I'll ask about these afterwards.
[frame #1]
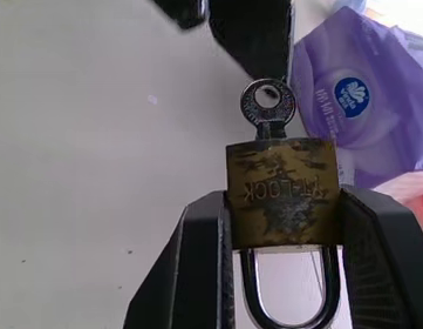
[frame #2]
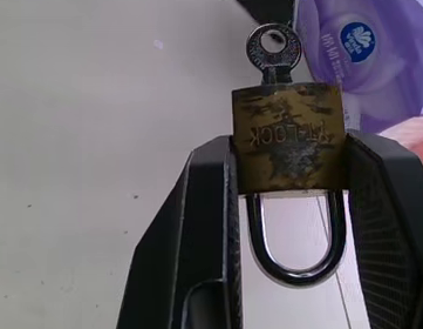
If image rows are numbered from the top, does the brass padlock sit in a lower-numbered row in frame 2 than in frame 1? yes
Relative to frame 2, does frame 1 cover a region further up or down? up
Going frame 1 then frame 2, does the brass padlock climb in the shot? yes
